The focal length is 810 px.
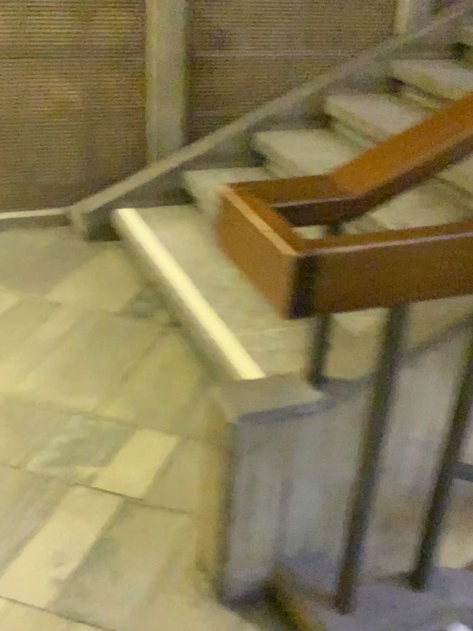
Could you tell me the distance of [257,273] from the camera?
1416mm

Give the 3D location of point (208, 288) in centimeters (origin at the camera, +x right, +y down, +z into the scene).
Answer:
(-10, -9, 289)

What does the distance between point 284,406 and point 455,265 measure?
462 mm

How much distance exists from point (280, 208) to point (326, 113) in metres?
2.40

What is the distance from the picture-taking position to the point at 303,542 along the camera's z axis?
178cm

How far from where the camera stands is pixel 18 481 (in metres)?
2.11

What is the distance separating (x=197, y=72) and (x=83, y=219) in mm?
813

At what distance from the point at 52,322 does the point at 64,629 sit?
138cm

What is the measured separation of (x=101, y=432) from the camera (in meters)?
2.33

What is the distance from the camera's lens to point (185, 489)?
2111 mm

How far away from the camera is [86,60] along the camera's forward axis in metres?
3.42

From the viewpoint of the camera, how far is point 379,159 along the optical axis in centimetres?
147

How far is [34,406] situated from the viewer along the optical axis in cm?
242

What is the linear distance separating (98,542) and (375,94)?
99.2 inches

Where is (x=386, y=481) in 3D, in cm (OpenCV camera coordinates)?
(35, 38, 185)

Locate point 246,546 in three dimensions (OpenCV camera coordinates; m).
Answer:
(0.02, 0.50, 1.74)

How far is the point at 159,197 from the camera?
12.0 ft
